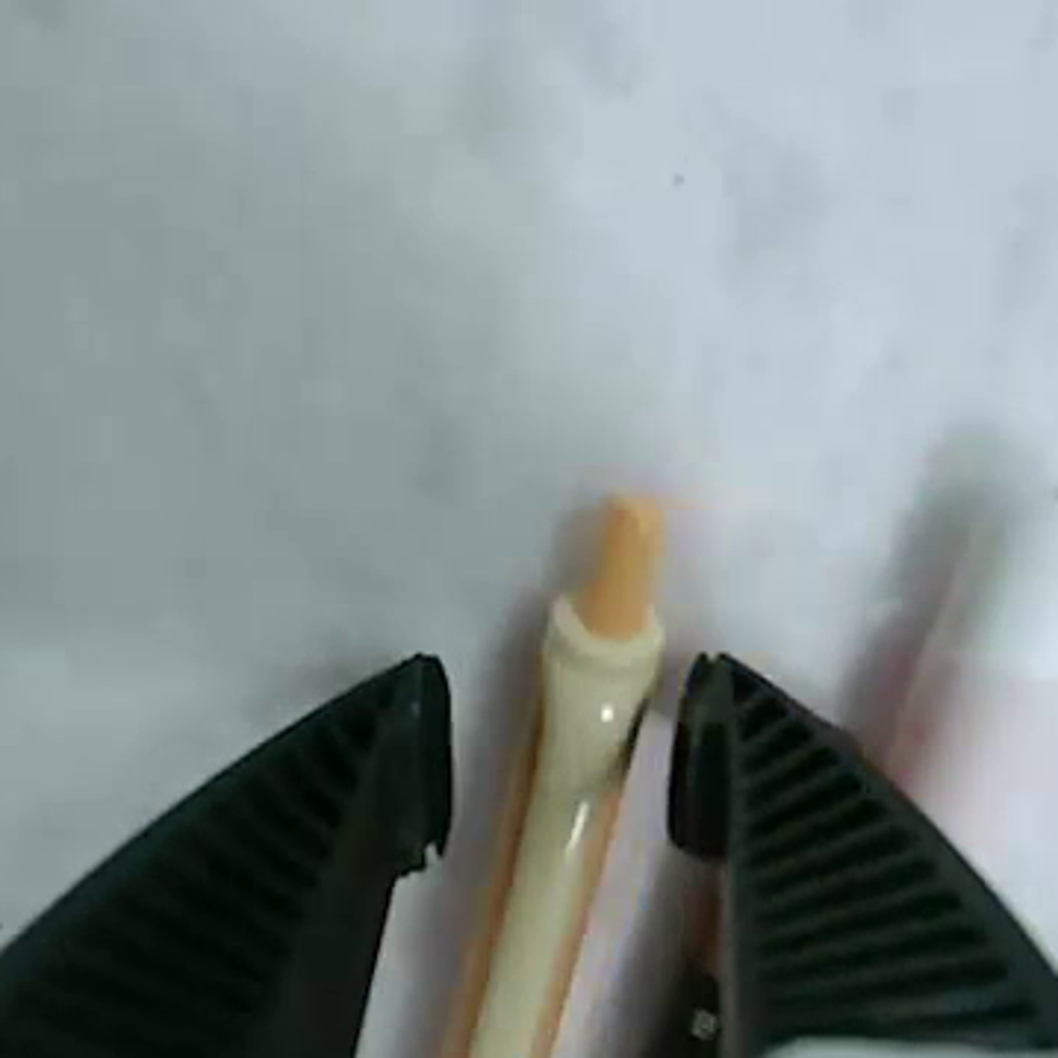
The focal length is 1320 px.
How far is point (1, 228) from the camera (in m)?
0.12
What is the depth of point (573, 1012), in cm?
15.1
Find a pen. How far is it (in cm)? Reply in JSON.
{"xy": [602, 640], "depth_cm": 12.9}
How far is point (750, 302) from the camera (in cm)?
12.4
